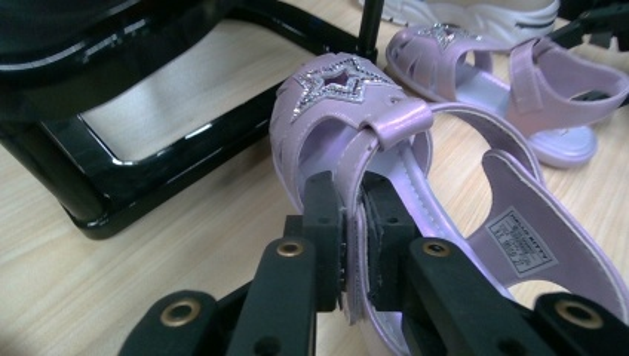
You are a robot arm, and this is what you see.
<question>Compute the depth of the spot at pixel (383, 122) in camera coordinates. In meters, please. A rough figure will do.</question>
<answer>0.09 m.</answer>
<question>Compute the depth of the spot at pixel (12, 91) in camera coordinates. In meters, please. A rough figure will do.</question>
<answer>0.11 m.</answer>
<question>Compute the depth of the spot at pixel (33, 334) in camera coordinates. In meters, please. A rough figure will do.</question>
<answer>0.15 m.</answer>
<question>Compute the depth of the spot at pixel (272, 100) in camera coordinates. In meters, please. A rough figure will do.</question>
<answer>0.25 m.</answer>
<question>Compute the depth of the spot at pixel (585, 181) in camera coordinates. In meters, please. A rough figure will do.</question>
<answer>0.23 m.</answer>
